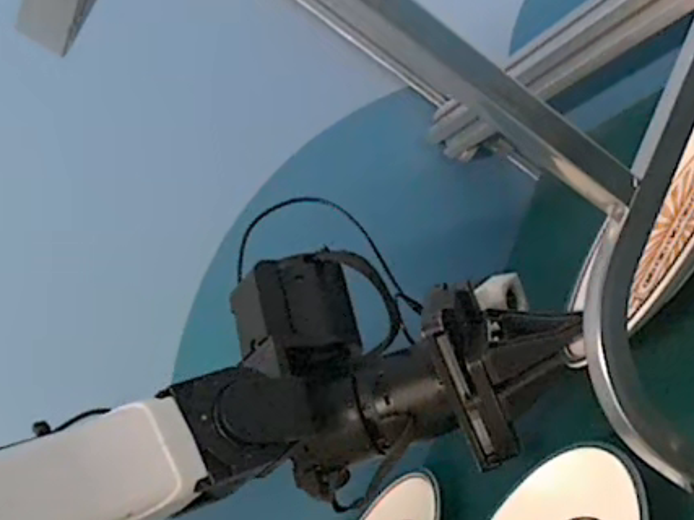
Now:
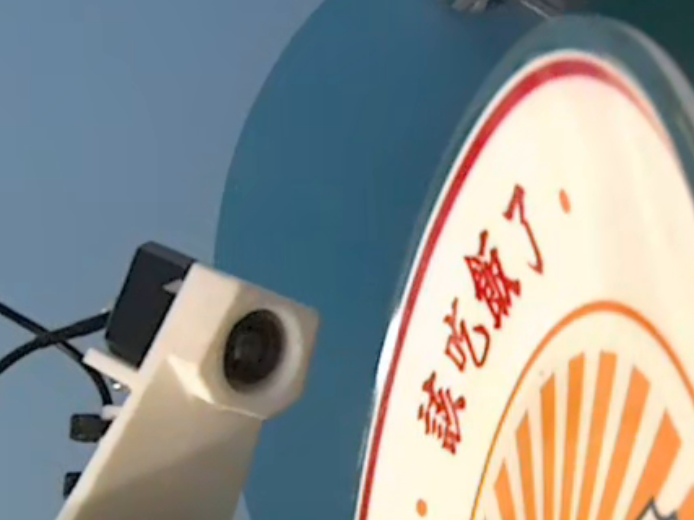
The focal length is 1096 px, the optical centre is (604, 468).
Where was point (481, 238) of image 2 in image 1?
moved
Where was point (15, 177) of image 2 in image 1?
[6, 248]
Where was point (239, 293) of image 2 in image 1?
moved
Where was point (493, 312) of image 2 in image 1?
moved
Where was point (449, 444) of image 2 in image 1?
moved
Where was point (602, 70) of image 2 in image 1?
moved
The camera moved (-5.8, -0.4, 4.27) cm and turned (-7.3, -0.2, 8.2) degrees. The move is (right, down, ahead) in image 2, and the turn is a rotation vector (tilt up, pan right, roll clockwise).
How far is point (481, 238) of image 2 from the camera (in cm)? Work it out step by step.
Match in image 1: it moved, so can't triangulate
Estimated depth: about 20.3 cm
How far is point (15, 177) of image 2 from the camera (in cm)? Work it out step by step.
Match in image 1: (6, 248)
Lens distortion: small, but non-square pixels can throw off triangulation
Estimated depth: about 67.6 cm
